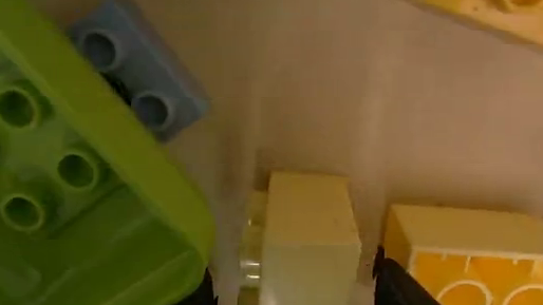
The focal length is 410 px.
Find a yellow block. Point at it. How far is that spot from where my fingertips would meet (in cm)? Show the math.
Where the fingertips would meet: at (294, 284), depth ~ 9.5 cm
Yellow block: at (310, 300), depth ~ 8.4 cm
Ahead = object depth - fingertip depth = 8.4 - 9.5 = -1.1 cm
Right of the fingertips ~ 0.3 cm
Down from the fingertips ~ 0.0 cm
Distance = sqrt(ahead**2 + right**2 + down**2) = sqrt((-1.1)**2 + 0.3**2 + 0.0**2) = 1.1 cm
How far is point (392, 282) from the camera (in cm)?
8.1
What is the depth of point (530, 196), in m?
0.111
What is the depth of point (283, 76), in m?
0.101
